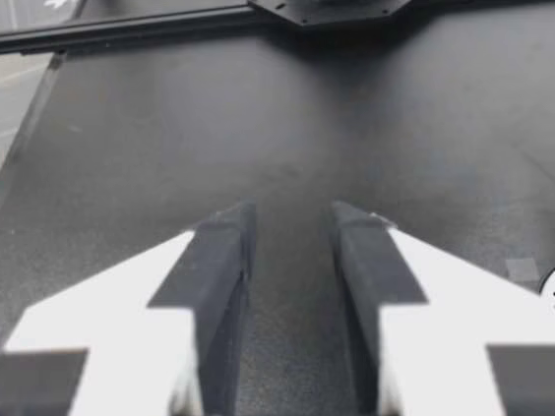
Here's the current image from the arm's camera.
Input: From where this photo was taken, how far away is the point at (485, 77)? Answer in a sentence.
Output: In this image, the depth of the point at (485, 77) is roughly 555 mm.
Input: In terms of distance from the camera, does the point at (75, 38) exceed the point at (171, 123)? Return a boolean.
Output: true
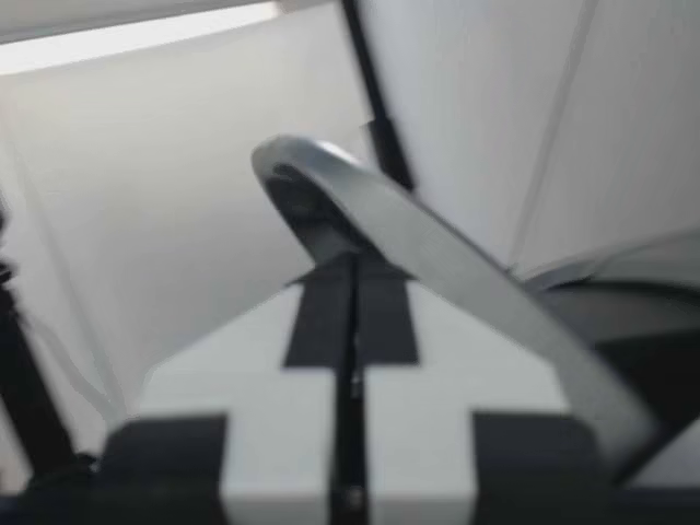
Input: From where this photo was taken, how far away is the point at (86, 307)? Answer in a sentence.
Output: In this image, the depth of the point at (86, 307) is roughly 795 mm.
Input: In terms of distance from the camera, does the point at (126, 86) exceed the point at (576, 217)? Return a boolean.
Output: true
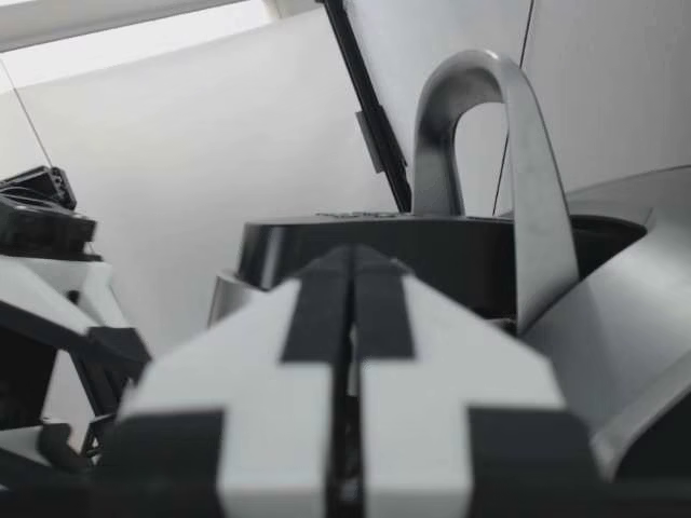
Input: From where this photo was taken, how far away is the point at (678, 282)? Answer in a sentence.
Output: In this image, the depth of the point at (678, 282) is roughly 223 mm.
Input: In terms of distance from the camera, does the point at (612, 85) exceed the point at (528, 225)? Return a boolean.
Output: true
